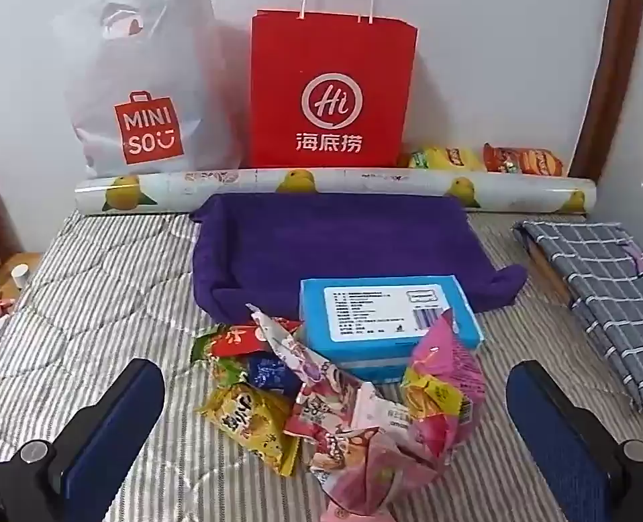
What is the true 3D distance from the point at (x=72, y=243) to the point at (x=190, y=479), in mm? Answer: 383
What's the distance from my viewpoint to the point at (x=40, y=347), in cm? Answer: 35.6
